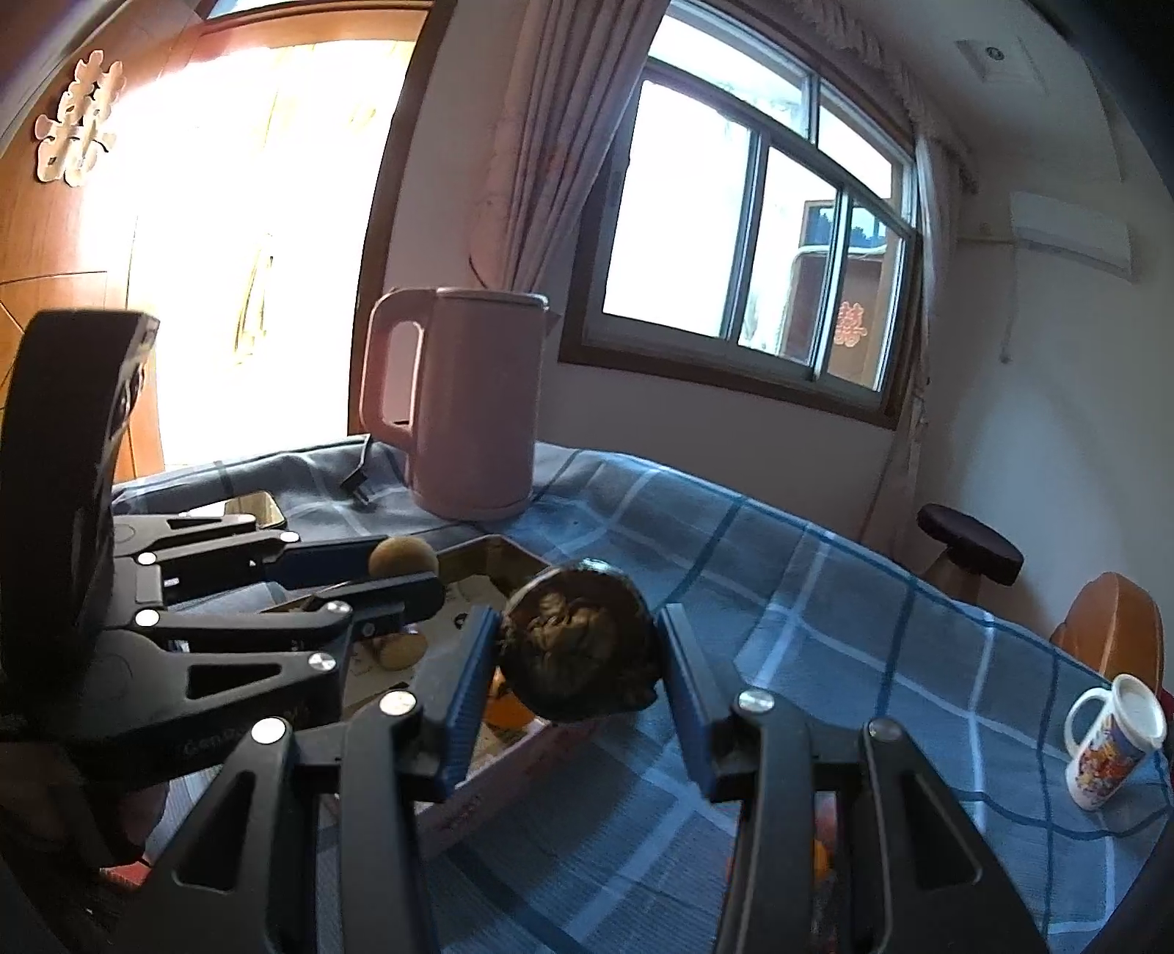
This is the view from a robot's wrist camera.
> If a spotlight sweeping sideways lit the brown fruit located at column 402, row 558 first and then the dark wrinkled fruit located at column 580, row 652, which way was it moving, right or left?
Right.
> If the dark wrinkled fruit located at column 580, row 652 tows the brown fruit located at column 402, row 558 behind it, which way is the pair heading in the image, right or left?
Right.
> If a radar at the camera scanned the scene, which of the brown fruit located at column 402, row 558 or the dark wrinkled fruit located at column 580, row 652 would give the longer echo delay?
The brown fruit.
